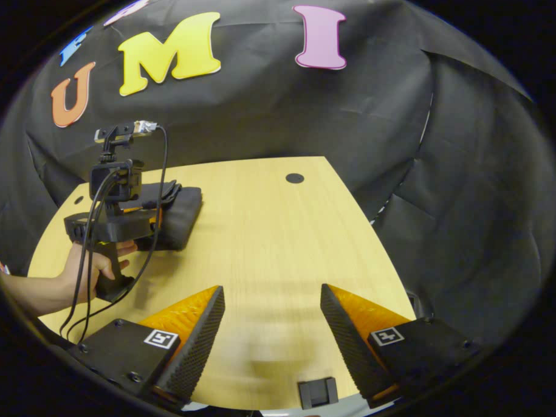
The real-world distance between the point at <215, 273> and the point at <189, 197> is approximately 9.8 in.
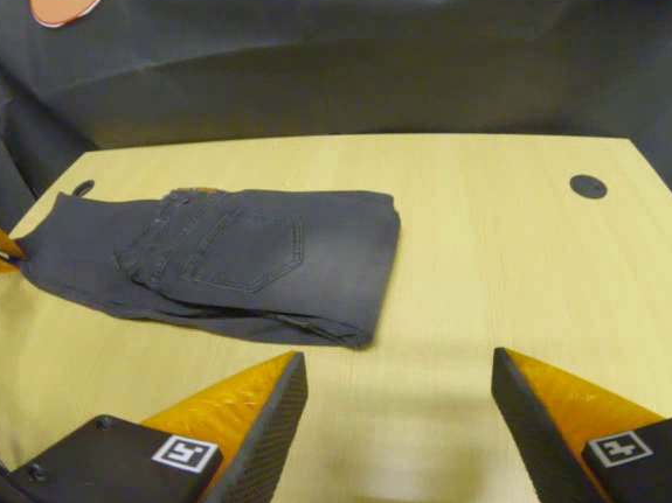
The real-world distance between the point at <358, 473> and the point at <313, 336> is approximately 5.9 in.
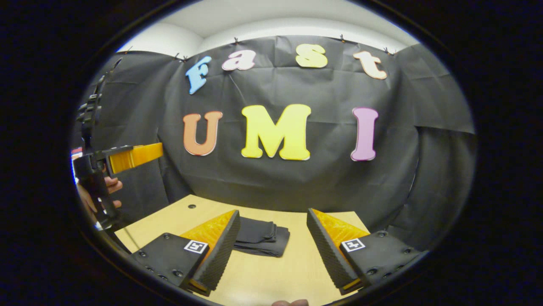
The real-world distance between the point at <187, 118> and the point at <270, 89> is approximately 23.0 in.
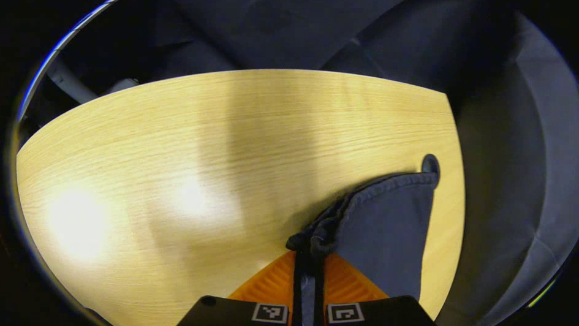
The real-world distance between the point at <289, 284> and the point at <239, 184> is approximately 3.3 in.
